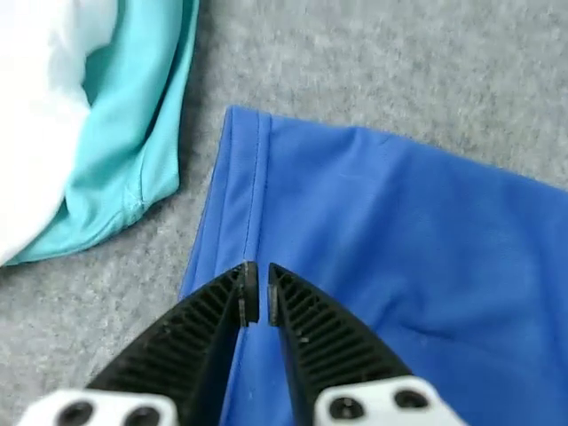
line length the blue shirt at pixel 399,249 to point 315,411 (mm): 112
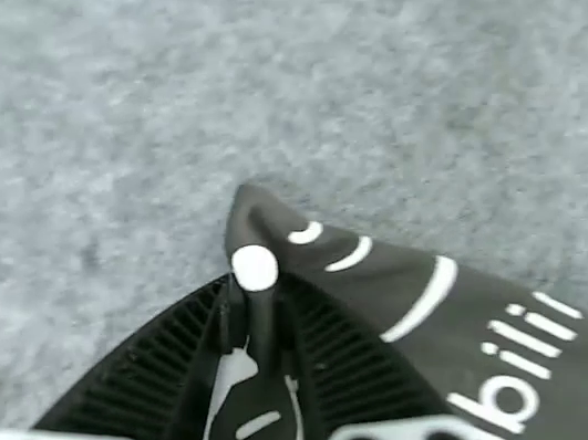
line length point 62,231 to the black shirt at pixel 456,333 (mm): 96
